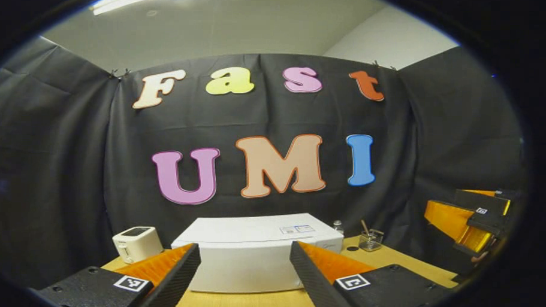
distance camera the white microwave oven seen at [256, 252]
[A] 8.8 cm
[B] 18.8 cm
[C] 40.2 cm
C

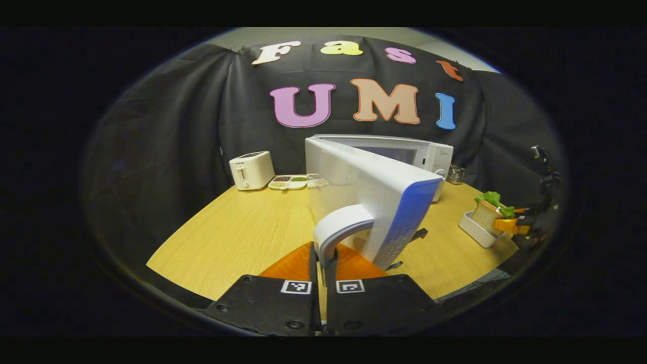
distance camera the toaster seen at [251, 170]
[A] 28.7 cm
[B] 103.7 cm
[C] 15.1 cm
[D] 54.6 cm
D

